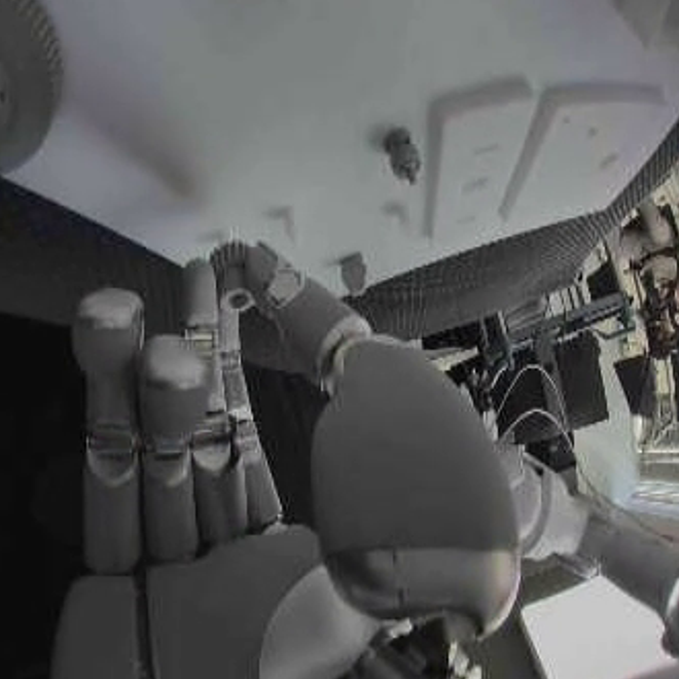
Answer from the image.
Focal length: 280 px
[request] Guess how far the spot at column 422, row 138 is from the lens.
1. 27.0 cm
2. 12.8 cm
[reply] 2.
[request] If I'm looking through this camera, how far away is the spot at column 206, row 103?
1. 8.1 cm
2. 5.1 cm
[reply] 1.
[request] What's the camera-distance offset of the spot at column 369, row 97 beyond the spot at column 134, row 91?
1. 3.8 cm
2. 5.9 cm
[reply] 1.
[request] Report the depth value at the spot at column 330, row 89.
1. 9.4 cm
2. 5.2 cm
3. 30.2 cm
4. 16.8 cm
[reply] 1.
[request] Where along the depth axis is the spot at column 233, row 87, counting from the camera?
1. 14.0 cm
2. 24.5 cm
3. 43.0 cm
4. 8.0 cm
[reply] 4.
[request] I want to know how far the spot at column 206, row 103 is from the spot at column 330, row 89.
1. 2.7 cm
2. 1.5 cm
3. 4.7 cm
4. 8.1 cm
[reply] 3.
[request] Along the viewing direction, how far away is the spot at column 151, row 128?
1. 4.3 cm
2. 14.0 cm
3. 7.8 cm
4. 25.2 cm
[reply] 3.
